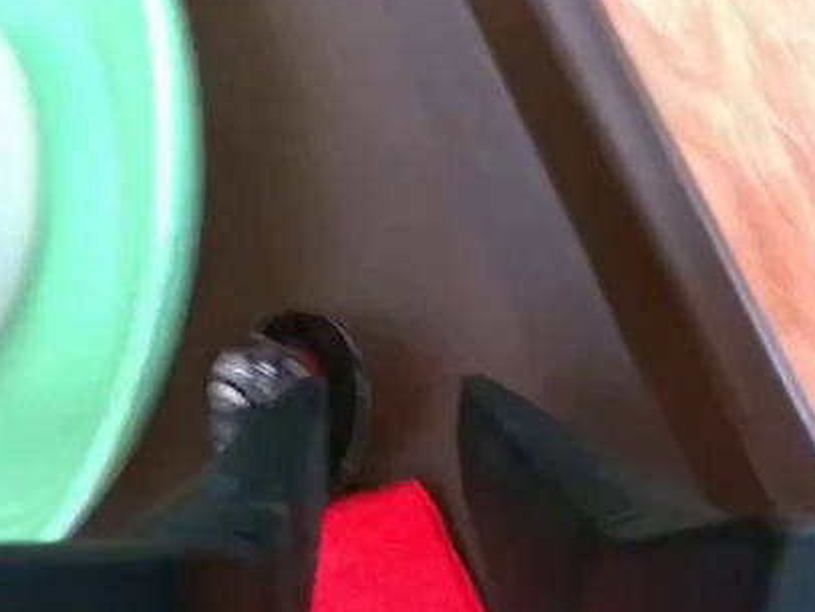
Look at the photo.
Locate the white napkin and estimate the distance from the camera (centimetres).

I don't see the white napkin anywhere in the frame.

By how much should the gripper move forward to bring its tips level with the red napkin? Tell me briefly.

1.6 cm more.

